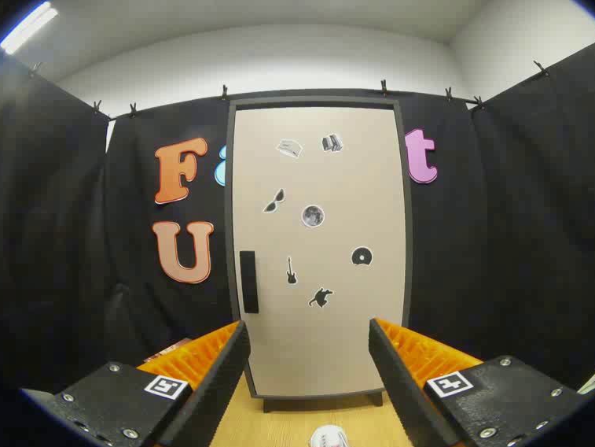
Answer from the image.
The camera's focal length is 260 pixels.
Query: distance camera the shoe cabinet @ 321,254
Result: About 49.9 centimeters
Query: Between the spot at pixel 248,184 and the spot at pixel 196,224, which is nearer the lens?
Result: The spot at pixel 248,184
Query: Estimate the distance between the camera and the spot at pixel 120,241.
Result: About 100.4 centimeters
